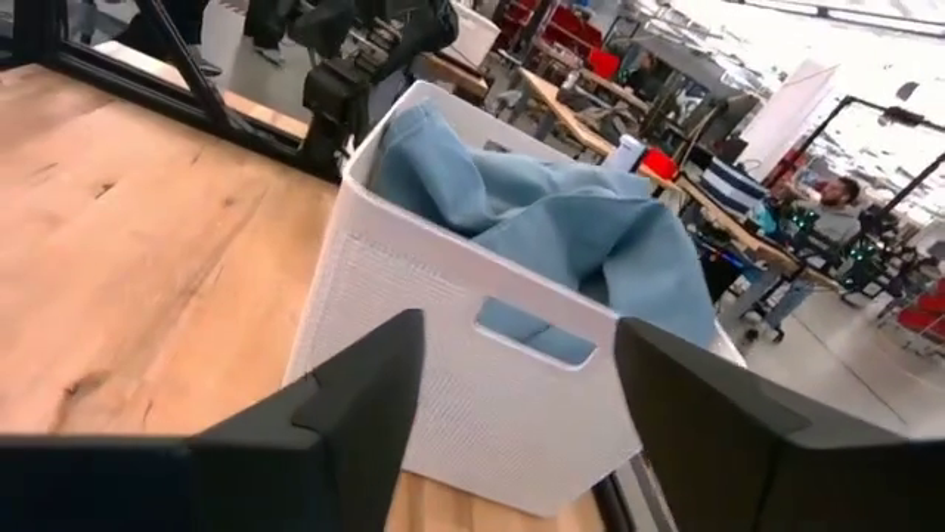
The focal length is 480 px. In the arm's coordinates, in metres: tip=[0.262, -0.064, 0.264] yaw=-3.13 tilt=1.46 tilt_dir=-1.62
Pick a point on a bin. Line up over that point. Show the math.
Bin: pixel (445, 340)
Where the gripper would land: below the picture
Error right in the picture: about 0.033 m
Error up in the picture: about 0.173 m
Picture right, in the arm's axes = (cos(yaw), sin(yaw)) = (cos(-3.13), sin(-3.13)) = (-1.000, -0.012)
Picture up, in the arm's axes = (-sin(yaw), cos(yaw)) = (0.012, -1.000)
Move = error right * picture right + error up * picture up = 0.033 * (-1.000, -0.012) + 0.173 * (0.012, -1.000) = (-0.031, -0.173) m
Target = tip + move = (0.262, -0.064) + (-0.031, -0.173) = (0.231, -0.237) m
Distance to move = sqrt((-0.031)^2 + (-0.173)^2) = 0.176 m
Lined up before the move (within 0.02 m)? 0.176 >= 0.02, so no
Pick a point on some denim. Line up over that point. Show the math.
Denim: pixel (561, 209)
Where the gripper would land: below the picture
Error right in the picture: about 0.098 m
Error up in the picture: about 0.302 m
Picture right, in the arm's axes = (cos(yaw), sin(yaw)) = (cos(-3.13), sin(-3.13)) = (-1.000, -0.012)
Picture up, in the arm's axes = (-sin(yaw), cos(yaw)) = (0.012, -1.000)
Move = error right * picture right + error up * picture up = 0.098 * (-1.000, -0.012) + 0.302 * (0.012, -1.000) = (-0.094, -0.303) m
Target = tip + move = (0.262, -0.064) + (-0.094, -0.303) = (0.168, -0.367) m
Distance to move = sqrt((-0.094)^2 + (-0.303)^2) = 0.317 m
Lined up before the move (within 0.02 m)? 0.317 >= 0.02, so no
